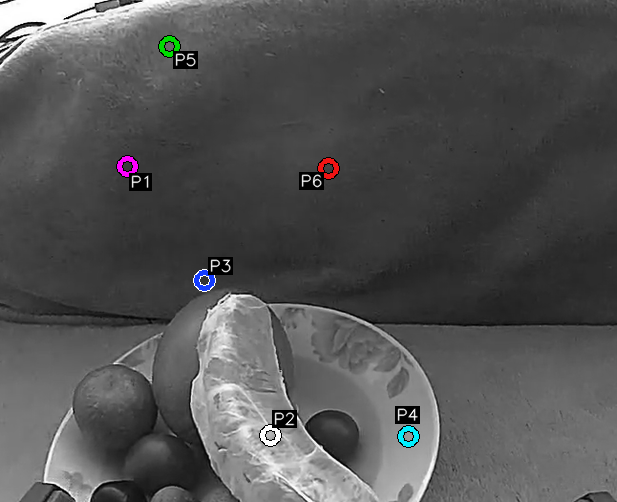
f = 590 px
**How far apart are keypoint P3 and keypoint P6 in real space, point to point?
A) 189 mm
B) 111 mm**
B) 111 mm

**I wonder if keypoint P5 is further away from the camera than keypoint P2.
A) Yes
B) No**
A) Yes

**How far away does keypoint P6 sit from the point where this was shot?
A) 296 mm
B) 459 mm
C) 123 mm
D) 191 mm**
A) 296 mm

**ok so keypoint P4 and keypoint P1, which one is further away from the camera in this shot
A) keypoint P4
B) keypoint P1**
B) keypoint P1

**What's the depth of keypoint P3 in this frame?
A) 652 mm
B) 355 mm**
B) 355 mm

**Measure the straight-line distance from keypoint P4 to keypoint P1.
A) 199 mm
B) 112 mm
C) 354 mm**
A) 199 mm

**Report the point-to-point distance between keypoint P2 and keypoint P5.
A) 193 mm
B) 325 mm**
A) 193 mm

